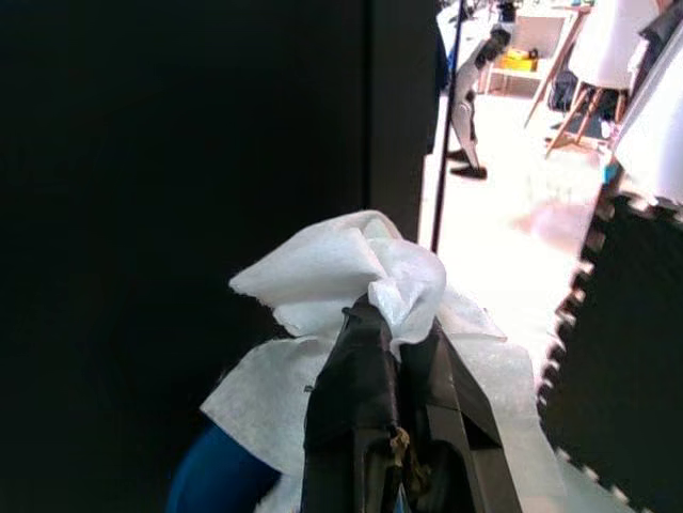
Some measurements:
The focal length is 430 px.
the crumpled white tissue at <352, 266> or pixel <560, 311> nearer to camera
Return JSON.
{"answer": "crumpled white tissue at <352, 266>"}
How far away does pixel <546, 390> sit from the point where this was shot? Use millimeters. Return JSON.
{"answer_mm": 761}
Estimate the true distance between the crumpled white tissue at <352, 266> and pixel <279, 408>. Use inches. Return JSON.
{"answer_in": 1.8}
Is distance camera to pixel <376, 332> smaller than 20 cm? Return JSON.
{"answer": true}
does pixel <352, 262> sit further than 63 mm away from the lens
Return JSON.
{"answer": true}
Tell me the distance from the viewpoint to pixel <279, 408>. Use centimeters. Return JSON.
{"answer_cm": 11.6}
